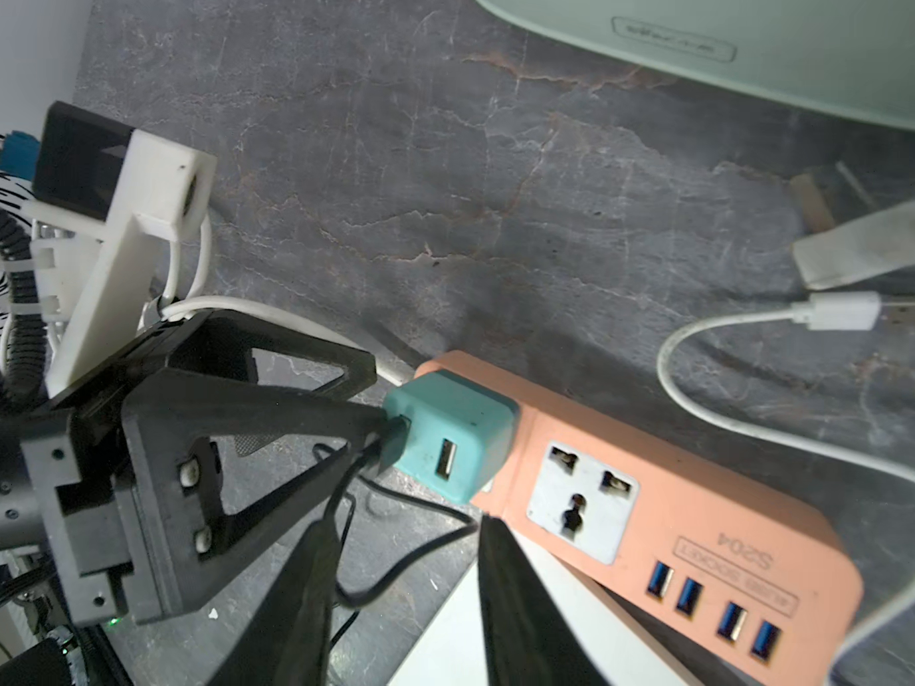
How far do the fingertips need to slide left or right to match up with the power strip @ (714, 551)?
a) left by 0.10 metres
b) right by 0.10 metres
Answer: b
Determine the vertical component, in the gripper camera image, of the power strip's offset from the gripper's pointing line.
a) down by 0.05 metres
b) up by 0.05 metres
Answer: a
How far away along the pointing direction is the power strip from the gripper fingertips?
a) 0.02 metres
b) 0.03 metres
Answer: b
